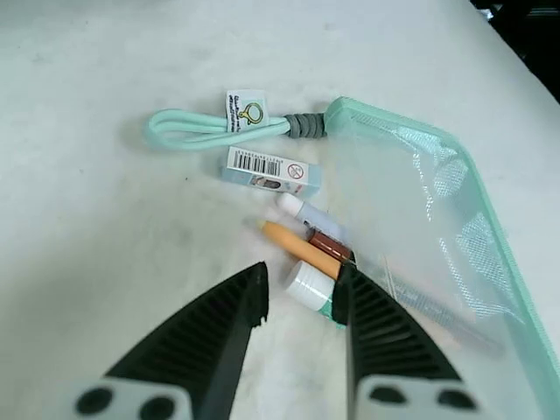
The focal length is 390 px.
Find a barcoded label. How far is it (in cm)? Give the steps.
Location: (269, 171)
Opposite edges: (223, 162), (318, 184)
Apparent size = √((318 - 223)² + (184 - 162)²) = 98 px
Actual size ≈ 5.7 cm
Distance = focal length × actual size / apparent size = 390 × 5.7 / 98 = 22.7 cm
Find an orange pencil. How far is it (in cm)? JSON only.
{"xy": [293, 244], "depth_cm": 21.8}
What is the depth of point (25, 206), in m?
0.19
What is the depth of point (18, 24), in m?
0.23
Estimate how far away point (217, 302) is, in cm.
11.3
